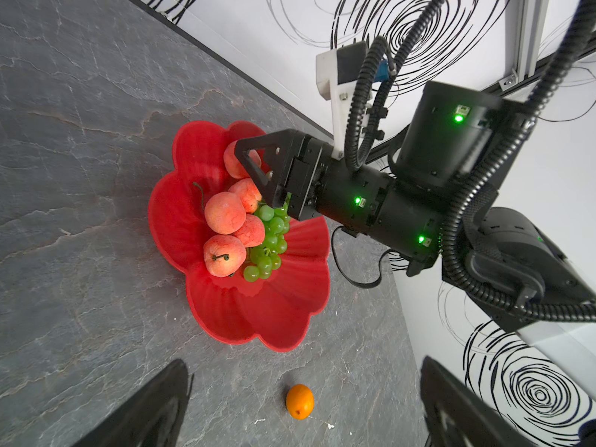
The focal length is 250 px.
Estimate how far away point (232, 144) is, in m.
0.29
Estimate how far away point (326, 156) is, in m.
0.21
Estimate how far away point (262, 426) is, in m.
0.27
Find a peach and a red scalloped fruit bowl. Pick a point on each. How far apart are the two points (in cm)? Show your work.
Peach: pixel (224, 250), depth ≈ 25.3 cm
Red scalloped fruit bowl: pixel (239, 309), depth ≈ 26.7 cm
Offset in the image plane ≈ 6.1 cm
Depth offset = 26.7 − 25.3 = 1.4 cm
Straight-line distance = √(offset in the image plane² + depth offset²) = √(6.1² + 1.4²) = 6.3 cm
